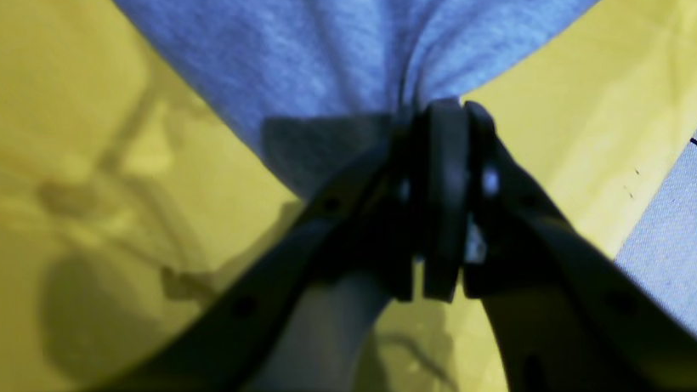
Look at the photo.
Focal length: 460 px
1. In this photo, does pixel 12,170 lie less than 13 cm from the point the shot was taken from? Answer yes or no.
no
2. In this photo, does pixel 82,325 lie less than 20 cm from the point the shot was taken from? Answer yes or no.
no
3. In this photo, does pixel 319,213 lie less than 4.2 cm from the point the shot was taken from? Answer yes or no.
no
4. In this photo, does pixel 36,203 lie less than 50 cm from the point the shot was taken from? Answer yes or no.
yes
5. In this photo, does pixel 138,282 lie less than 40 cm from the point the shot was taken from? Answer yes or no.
yes
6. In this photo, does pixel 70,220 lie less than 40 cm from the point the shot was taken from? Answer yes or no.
yes
